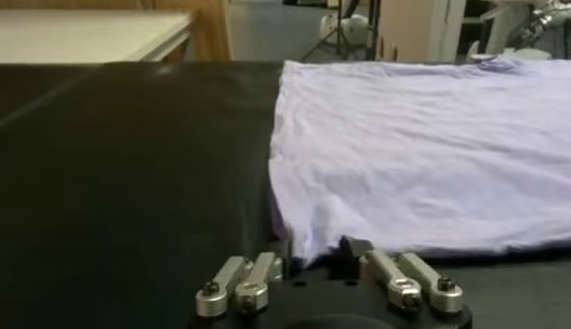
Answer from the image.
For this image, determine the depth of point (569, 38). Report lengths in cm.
315.9
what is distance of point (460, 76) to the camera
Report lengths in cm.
51.5
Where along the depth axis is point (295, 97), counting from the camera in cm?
45.1
